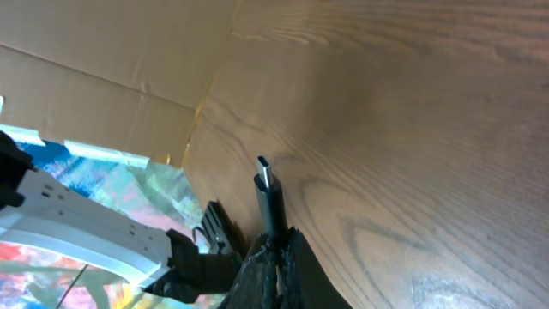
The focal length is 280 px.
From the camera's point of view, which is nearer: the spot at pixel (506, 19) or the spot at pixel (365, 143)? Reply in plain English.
The nearer one is the spot at pixel (506, 19).

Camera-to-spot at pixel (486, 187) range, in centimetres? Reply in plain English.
It's about 23.4 cm away.

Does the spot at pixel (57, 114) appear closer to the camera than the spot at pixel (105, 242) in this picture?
No.

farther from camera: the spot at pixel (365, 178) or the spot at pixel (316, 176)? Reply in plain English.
The spot at pixel (316, 176) sits farther back.

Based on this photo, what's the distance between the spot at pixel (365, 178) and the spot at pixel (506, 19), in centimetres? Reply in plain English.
~20.2 cm

